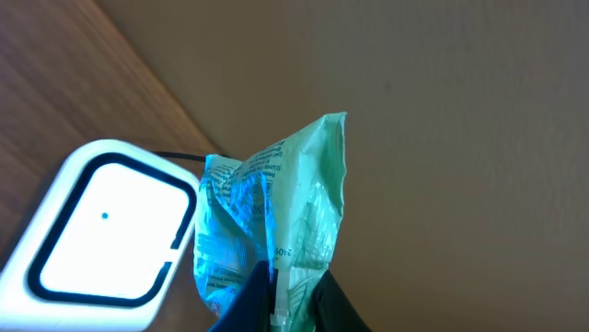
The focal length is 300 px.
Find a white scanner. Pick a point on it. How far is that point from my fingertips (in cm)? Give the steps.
Where the fingertips would meet: pixel (290, 275), depth ≈ 9.5 cm
White scanner: pixel (105, 230), depth ≈ 17.1 cm
Ahead = object depth − fingertip depth = 17.1 − 9.5 = 7.6 cm
Right of the fingertips ≈ -10.8 cm
Down from the fingertips ≈ 0.3 cm
Straight-line distance = √(ahead² + right² + down²) = √(7.6² + (-10.8)² + 0.3²) = 13.2 cm
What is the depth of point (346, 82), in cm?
23.8
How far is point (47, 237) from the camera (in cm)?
15.3
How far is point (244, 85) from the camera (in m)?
0.279
